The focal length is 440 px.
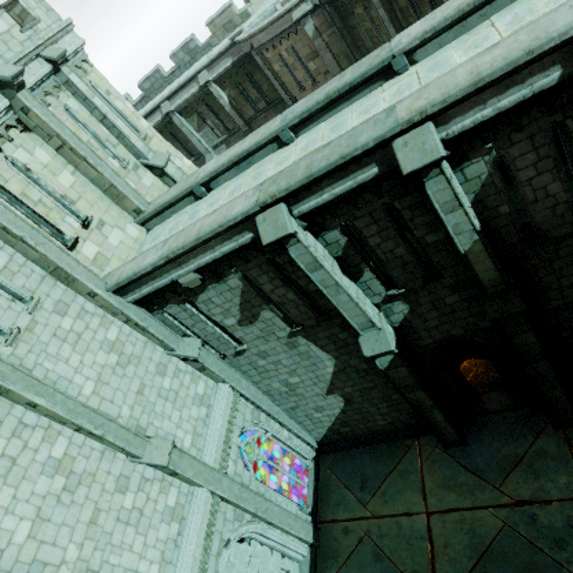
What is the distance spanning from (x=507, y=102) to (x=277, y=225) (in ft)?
15.2

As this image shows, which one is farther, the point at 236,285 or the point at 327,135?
the point at 236,285

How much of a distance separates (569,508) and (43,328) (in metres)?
14.0

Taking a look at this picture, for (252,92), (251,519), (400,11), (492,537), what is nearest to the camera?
(492,537)

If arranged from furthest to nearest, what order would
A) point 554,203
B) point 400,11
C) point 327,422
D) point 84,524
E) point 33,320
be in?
point 400,11 > point 327,422 > point 33,320 > point 84,524 > point 554,203

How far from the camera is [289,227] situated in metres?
9.06

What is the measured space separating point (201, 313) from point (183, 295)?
0.91m

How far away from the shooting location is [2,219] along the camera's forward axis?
10007 millimetres

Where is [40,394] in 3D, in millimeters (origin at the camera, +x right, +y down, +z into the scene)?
(-5318, 2316, 9411)

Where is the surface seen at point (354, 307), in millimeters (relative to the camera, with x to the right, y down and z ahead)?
(1692, 514, 11133)

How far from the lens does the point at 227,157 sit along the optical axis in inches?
485

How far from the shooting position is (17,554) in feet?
27.7

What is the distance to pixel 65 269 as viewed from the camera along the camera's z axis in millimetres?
10917

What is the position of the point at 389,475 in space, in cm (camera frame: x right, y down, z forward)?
(341, 631, 1503)

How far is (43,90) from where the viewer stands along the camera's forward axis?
13.0 m

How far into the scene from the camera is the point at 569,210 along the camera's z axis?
904 centimetres

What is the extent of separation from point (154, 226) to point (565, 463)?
13867mm

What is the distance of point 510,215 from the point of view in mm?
9265

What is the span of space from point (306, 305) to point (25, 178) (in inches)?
324

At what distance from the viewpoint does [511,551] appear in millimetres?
11846

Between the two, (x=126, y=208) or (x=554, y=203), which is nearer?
(x=554, y=203)

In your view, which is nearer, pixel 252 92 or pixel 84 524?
pixel 84 524

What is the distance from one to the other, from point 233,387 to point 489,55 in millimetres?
11144
